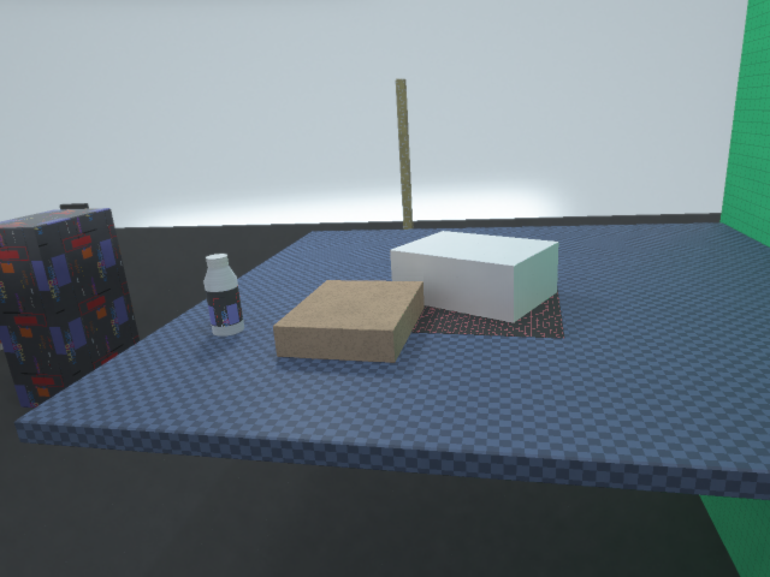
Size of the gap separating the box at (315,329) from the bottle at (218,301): 96 mm
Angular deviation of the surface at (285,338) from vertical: 0 degrees
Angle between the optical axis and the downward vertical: 72 degrees
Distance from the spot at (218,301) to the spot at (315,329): 185 mm
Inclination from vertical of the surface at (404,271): 0 degrees
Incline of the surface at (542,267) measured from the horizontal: 90 degrees
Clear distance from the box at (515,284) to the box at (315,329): 9 mm
